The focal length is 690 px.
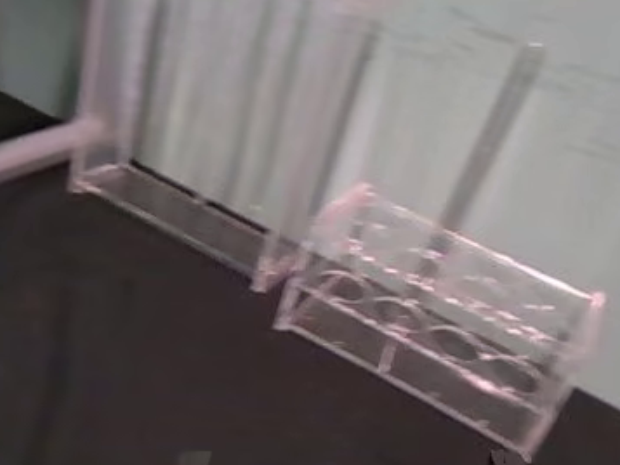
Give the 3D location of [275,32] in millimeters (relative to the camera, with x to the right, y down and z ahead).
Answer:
(-22, -126, 435)

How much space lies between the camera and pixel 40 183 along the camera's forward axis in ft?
1.51

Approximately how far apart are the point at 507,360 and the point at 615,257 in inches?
3.41

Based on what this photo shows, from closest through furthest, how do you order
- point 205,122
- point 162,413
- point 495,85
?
point 162,413, point 495,85, point 205,122

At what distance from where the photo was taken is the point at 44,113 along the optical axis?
56.1cm

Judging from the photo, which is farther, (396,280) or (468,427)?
(396,280)

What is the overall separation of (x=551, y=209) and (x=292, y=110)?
0.574 feet

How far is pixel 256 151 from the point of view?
1.570ft

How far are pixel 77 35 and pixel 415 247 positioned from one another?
306 millimetres

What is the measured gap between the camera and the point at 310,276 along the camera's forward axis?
42.5cm

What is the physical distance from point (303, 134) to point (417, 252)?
109mm

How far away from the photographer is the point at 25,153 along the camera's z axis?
46.4 centimetres

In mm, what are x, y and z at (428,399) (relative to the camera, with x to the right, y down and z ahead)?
(64, 92, 369)

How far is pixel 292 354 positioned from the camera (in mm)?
375

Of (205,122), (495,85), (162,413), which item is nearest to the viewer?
(162,413)

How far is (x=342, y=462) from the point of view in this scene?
0.32 metres

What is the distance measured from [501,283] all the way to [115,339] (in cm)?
22.8

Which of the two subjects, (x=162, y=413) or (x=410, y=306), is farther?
(x=410, y=306)

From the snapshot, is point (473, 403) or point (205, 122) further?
point (205, 122)

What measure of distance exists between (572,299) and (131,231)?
0.902 feet

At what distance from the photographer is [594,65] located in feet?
1.19

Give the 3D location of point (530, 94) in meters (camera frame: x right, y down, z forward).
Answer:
(0.123, -0.077, 0.381)

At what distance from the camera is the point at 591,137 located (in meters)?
0.37
